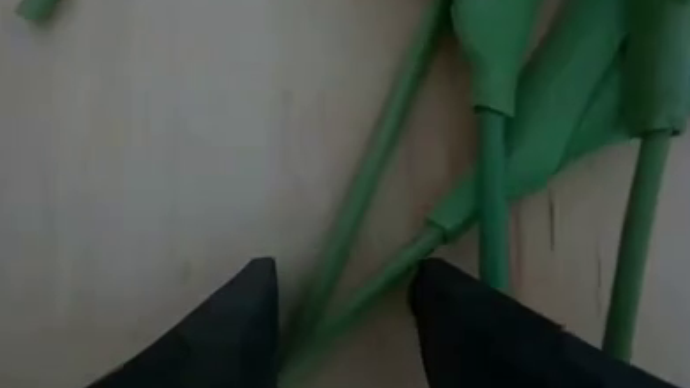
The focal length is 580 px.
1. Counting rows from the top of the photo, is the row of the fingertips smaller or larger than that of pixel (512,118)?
Larger.
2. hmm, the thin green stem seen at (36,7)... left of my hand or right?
Left.
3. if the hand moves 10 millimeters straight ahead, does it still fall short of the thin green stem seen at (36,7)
Yep.
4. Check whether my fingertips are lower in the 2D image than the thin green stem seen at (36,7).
Yep.
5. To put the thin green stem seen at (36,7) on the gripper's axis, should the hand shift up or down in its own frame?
Up.
